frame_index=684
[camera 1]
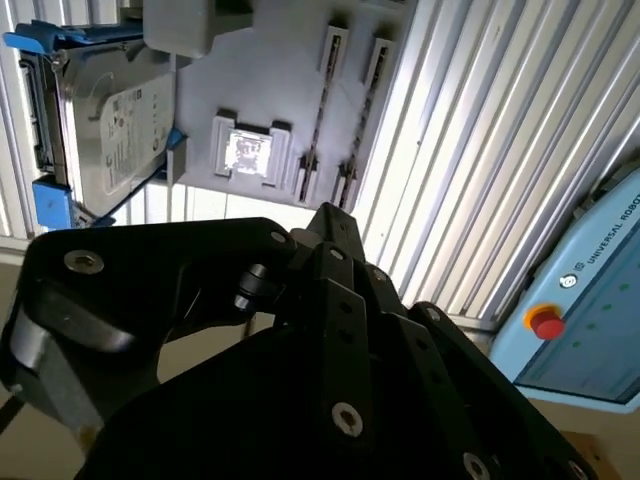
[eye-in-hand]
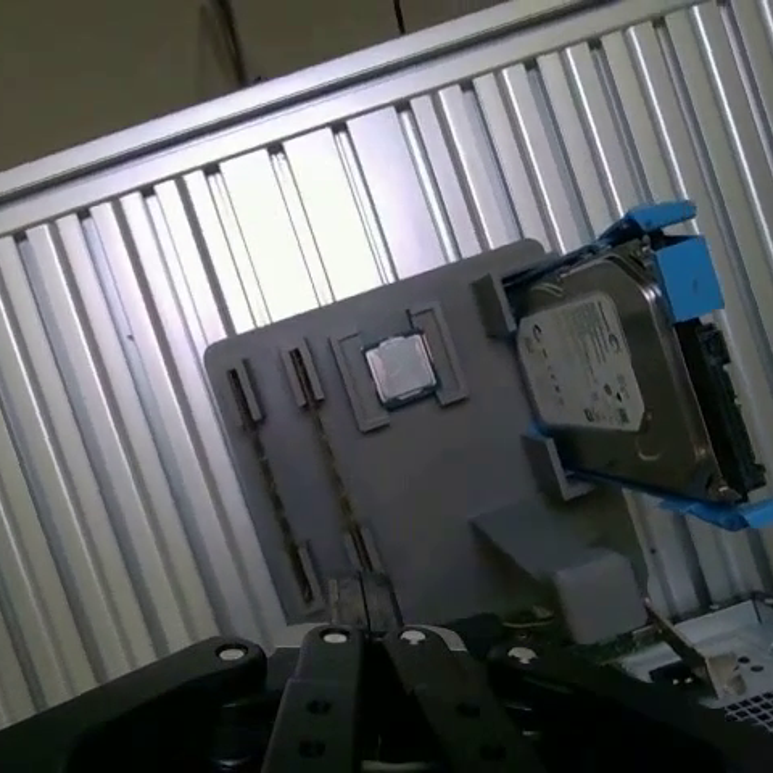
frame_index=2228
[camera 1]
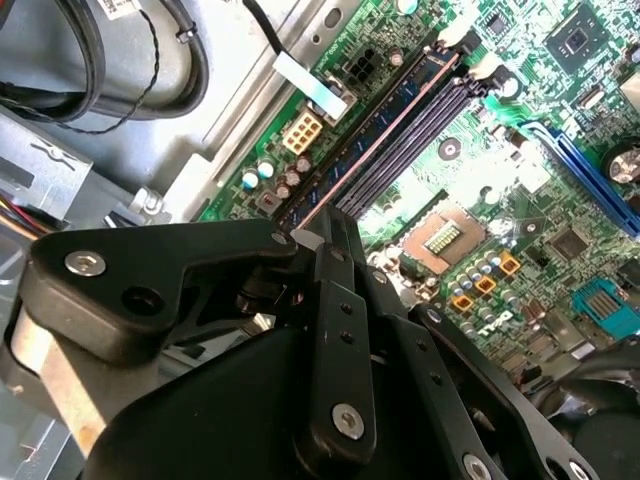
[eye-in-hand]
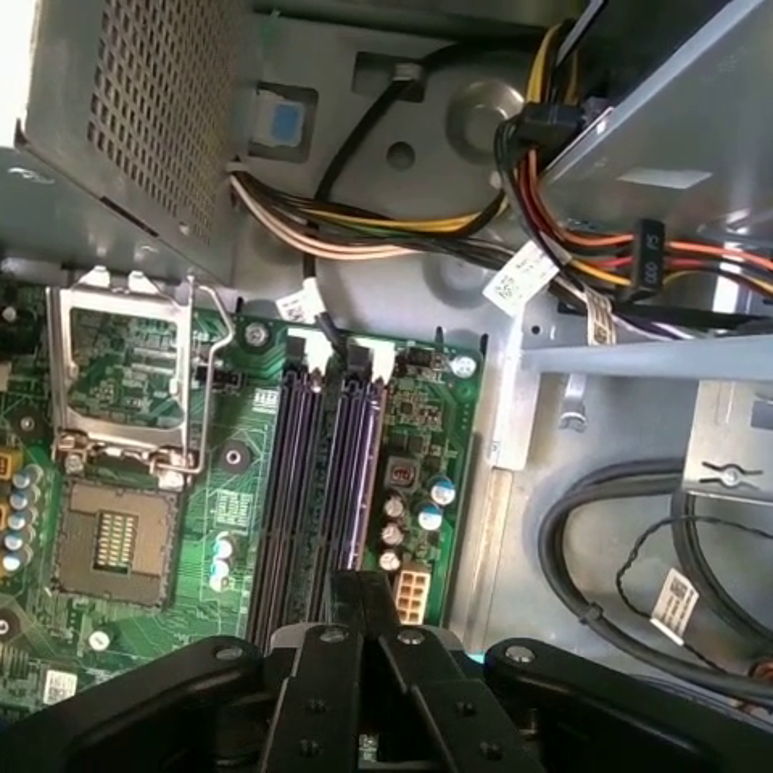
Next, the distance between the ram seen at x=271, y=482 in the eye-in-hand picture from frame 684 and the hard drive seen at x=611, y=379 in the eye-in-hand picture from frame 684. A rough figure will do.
The distance is about 7 in.
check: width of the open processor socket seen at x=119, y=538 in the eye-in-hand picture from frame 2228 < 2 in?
Yes.
